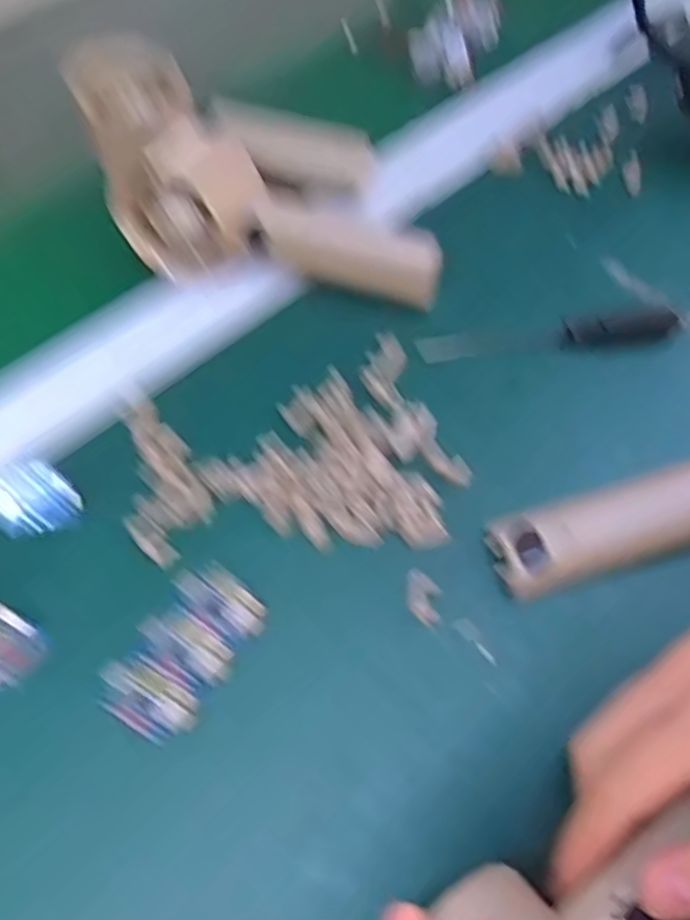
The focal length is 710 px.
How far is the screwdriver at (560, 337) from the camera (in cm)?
37.3
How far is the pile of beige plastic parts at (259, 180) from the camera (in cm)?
38.5
